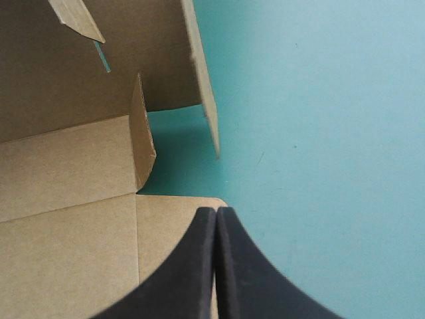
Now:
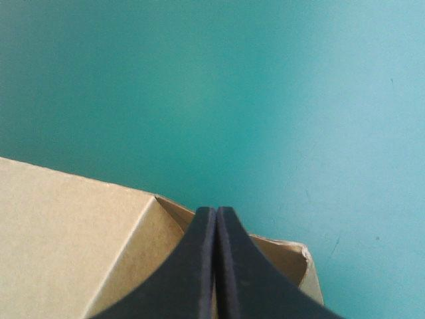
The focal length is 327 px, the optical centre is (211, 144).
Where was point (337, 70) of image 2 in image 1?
[256, 39]
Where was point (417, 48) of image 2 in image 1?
[313, 25]
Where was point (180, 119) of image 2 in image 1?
hidden
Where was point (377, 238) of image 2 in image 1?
[295, 150]
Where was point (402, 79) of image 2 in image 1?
[305, 44]
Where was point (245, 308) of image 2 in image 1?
on the gripper
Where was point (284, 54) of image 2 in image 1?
[213, 29]
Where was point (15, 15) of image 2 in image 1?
out of view
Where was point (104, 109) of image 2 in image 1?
hidden
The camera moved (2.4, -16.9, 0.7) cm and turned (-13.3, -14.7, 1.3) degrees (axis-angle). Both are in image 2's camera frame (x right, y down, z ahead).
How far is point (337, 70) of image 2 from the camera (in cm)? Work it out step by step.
Match in image 1: (256, 39)
Lens distortion: small
With the camera's turn undone = (256, 39) rotated by (13.3, 14.7, -1.3) degrees = (354, -69)
Disparity in y = -69 - 70 = -139 px
Pixels from centre = -69 - 144 = -213 px
Depth = (focal length · move down - pixels from centre · move ahead) / disparity = (327 · (-16.9) - (-213) · 0.7) / (-139) = (-5526.3 - (-149.1)) / (-139) = -5377.2 / (-139) = 38.7 cm
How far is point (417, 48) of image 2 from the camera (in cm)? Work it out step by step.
Match in image 1: (313, 25)
Lens distortion: small
With the camera's turn undone = (313, 25) rotated by (13.3, 14.7, -1.3) degrees = (434, -100)
Disparity in y = -100 - 48 = -148 px
Pixels from centre = -100 - 144 = -244 px
Depth = (focal length · move down - pixels from centre · move ahead) / disparity = (327 · (-16.9) - (-244) · 0.7) / (-148) = (-5526.3 - (-170.8)) / (-148) = -5355.5 / (-148) = 36.2 cm
